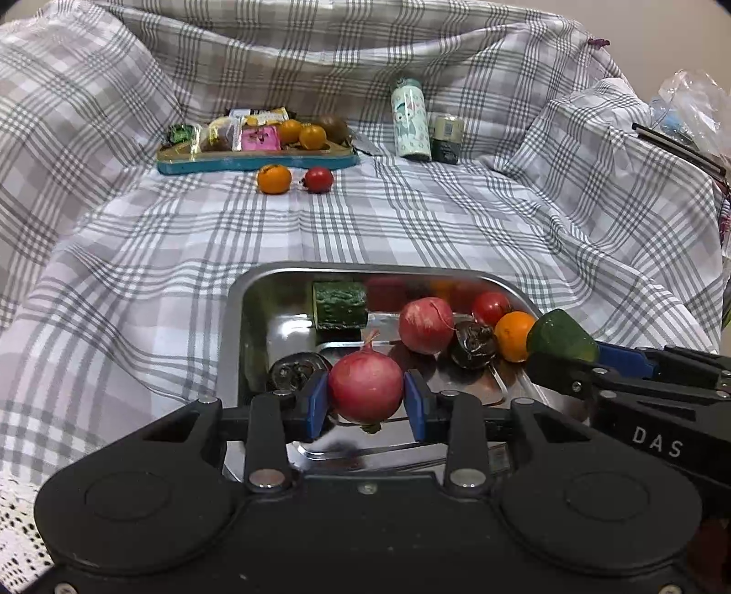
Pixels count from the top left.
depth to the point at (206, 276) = 252 mm
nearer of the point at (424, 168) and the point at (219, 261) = the point at (219, 261)
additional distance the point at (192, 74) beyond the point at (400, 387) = 338 mm
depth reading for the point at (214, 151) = 415 mm
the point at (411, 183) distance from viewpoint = 483 mm
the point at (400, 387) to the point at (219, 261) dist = 203 mm
